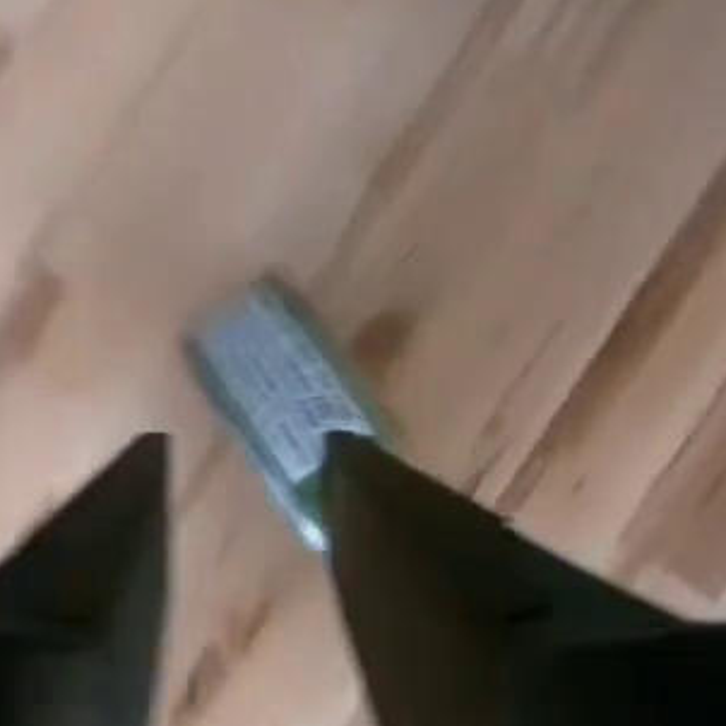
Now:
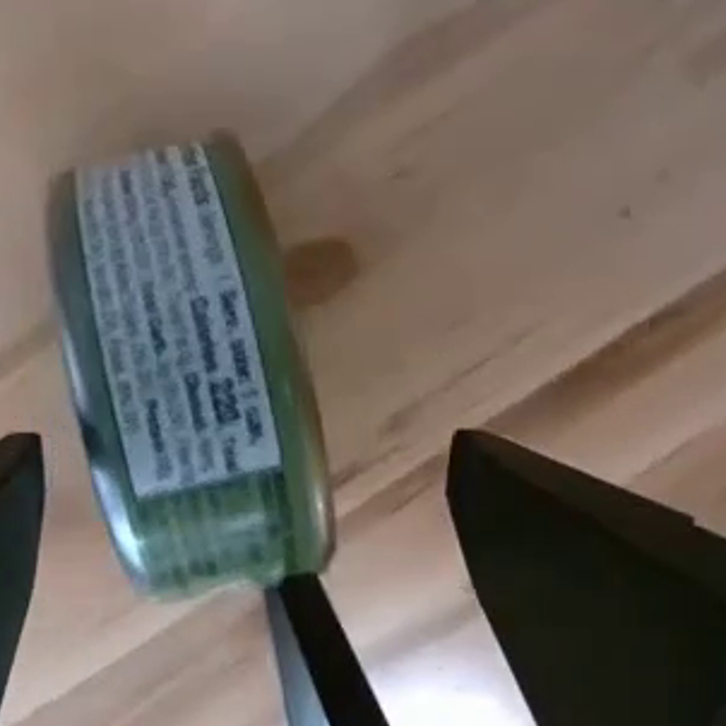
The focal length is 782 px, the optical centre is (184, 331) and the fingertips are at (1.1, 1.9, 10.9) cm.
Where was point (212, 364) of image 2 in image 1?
[308, 387]
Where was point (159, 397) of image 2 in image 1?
[285, 418]
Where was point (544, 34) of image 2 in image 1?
[465, 125]
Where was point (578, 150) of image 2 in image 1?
[527, 186]
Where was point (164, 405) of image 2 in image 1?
[290, 420]
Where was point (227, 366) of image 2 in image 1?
[318, 387]
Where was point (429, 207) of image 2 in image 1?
[441, 267]
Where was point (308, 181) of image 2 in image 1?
[351, 279]
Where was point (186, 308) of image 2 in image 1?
[281, 362]
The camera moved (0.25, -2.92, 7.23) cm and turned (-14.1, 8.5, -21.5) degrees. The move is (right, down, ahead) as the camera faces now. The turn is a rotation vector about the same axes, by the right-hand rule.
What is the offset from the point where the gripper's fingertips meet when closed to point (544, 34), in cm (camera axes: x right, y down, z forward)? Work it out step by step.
Same point in image 1: (465, 125)
Lens distortion: small
Corrected for the turn = (465, 125) rotated by (14.1, -8.5, 21.5) degrees = (452, 27)
Shift in x = 452 - 544 = -92 px
Pixels from centre = 452 - 184 = 268 px
Depth = (focal length * move right - pixels from centre * move ahead) / shift = (782 * 0.25 - 268 * 7.23) / (-92) = (195.5 - 1937.64) / (-92) = -1742.14 / (-92) = 18.9 cm
Right of the camera = (x - centre x) * depth / focal length = (544 - 184) * 18.9 / 782 = 8.7 cm
Down from the camera = (y - centre y) * depth / focal length = (34 - 331) * 18.9 / 782 = -7.2 cm
Offset = (right, down, depth) - fingertips = (8.7, -7.2, 18.9) - (1.1, 1.9, 10.9) = (7.6, -9.1, 8.0) cm
Between the fingers? no
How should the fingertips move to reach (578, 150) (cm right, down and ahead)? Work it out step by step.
Same point in image 1: (527, 186)
Lens distortion: small
Corrected for the turn = (527, 186) rotated by (14.1, -8.5, 21.5) degrees = (477, 112)
Shift in x = 477 - 578 = -101 px
Pixels from centre = 477 - 184 = 293 px
Depth = (focal length * move right - pixels from centre * move ahead) / shift = (782 * 0.25 - 293 * 7.23) / (-101) = (195.5 - 2118.39) / (-101) = -1922.89 / (-101) = 19.0 cm
Right of the camera = (x - centre x) * depth / focal length = (578 - 184) * 19.0 / 782 = 9.6 cm
Down from the camera = (y - centre y) * depth / focal length = (150 - 331) * 19.0 / 782 = -4.4 cm
Offset = (right, down, depth) - fingertips = (9.6, -4.4, 19.0) - (1.1, 1.9, 10.9) = (8.5, -6.3, 8.1) cm
Between the fingers? no
